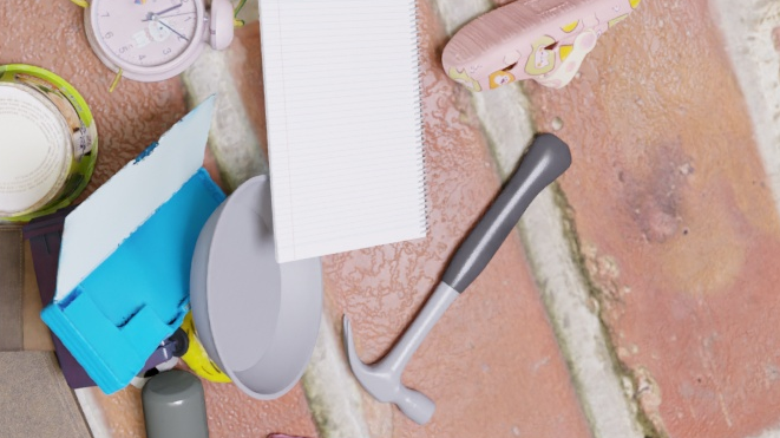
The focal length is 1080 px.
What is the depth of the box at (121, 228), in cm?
93.1
